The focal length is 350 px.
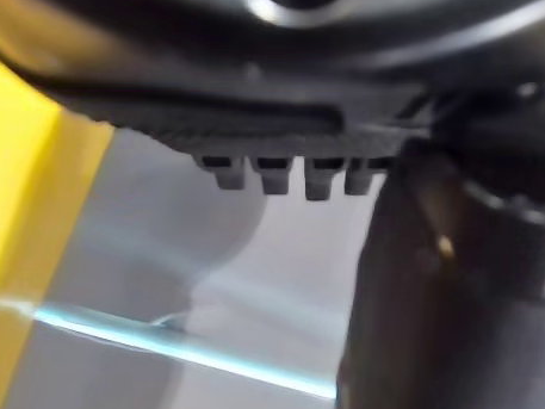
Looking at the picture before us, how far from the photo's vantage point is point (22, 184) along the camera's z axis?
13.13 inches

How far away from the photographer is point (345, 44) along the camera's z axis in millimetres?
48

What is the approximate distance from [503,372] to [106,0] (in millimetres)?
70

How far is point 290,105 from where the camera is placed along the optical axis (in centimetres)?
5.5

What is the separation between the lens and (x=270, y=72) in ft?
0.165

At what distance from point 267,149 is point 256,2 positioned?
0.033 m

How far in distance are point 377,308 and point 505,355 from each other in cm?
2.1

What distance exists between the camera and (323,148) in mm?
73

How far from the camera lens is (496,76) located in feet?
0.159

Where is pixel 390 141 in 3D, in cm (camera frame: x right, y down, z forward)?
(2.2, -1.2, 6.5)

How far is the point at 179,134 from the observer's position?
6.8 centimetres

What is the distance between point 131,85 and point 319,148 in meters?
0.035

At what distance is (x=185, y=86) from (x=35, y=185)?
371 millimetres

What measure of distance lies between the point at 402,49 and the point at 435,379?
0.046 metres

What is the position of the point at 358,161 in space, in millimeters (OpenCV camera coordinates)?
(24, -12, 97)

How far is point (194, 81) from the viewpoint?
0.053 metres

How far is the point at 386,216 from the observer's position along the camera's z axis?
0.200 feet

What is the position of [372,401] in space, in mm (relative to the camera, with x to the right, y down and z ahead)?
(17, 34, 59)
